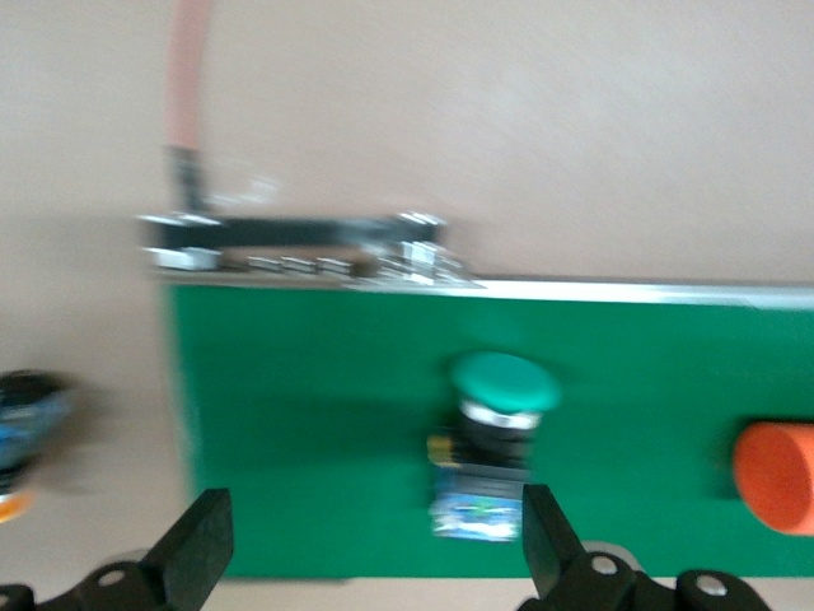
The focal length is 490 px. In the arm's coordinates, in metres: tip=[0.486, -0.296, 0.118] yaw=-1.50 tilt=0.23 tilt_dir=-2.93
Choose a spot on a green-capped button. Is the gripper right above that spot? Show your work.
Green-capped button: pixel (510, 385)
Going straight down, the gripper lands at: (383, 408)
Offset right in the picture: about 0.055 m
Offset up in the picture: about 0.014 m
Picture right, in the arm's axes = (cos(yaw), sin(yaw)) = (cos(-1.50), sin(-1.50)) = (0.071, -0.997)
Picture up, in the arm's axes = (-sin(yaw), cos(yaw)) = (0.997, 0.071)
Move = offset right * picture right + offset up * picture up = 0.055 * (0.071, -0.997) + 0.014 * (0.997, 0.071) = (0.018, -0.054) m
Goal = tip + move = (0.486, -0.296) + (0.018, -0.054) = (0.504, -0.350) m
Distance to move = sqrt(0.018^2 + (-0.054)^2) = 0.057 m
Lined up (within 0.02 m)? 0.057 >= 0.02, so no
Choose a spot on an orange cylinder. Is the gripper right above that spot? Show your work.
Orange cylinder: pixel (772, 458)
Going straight down, the gripper lands at: (383, 408)
Offset right in the picture: about 0.172 m
Offset up in the picture: about -0.023 m
Picture right, in the arm's axes = (cos(yaw), sin(yaw)) = (cos(-1.50), sin(-1.50)) = (0.071, -0.997)
Picture up, in the arm's axes = (-sin(yaw), cos(yaw)) = (0.997, 0.071)
Move = offset right * picture right + offset up * picture up = 0.172 * (0.071, -0.997) + (-0.023) * (0.997, 0.071) = (-0.011, -0.173) m
Goal = tip + move = (0.486, -0.296) + (-0.011, -0.173) = (0.475, -0.469) m
Distance to move = sqrt((-0.011)^2 + (-0.173)^2) = 0.173 m
Lined up (within 0.02 m)? 0.173 >= 0.02, so no
